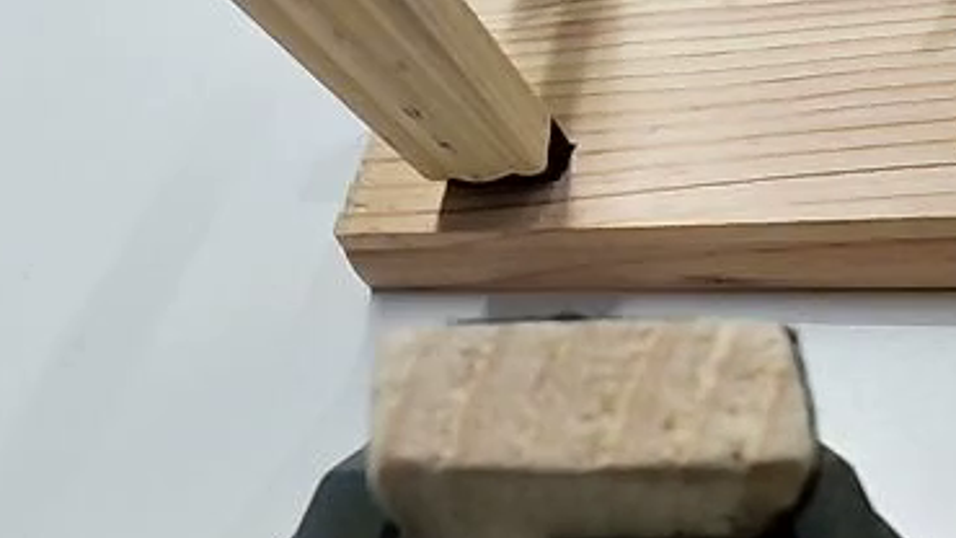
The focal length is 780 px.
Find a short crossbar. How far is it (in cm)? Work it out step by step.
Location: (590, 456)
Edge pixels: (390, 518), (795, 504)
Size in the image = √((795 − 390)² + (518 − 504)²) = 405 px
Real size ≈ 3.1 cm
Distance = focal length × real size ÷ size in the image = 780 × 3.1 ÷ 405 = 6.0 cm
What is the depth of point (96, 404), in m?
0.242
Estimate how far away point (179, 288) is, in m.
0.258
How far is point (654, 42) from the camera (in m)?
0.225
